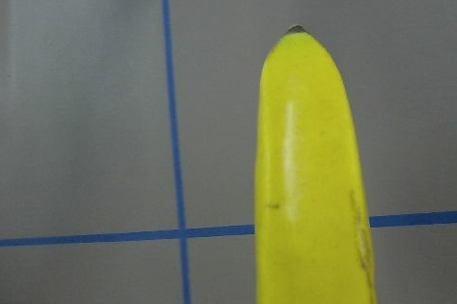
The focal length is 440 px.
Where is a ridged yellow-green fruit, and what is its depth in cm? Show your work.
Position in the image: (314, 249)
Edge pixels: (257, 191), (364, 189)
Span in the image = √((364 - 257)² + (191 - 189)²) = 107 px
Physical span ≈ 3.7 cm
Distance = focal length × physical span / span in the image = 440 × 3.7 / 107 = 15.2 cm
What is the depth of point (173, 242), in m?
0.50
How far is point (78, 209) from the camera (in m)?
0.57
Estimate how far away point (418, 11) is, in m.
0.41
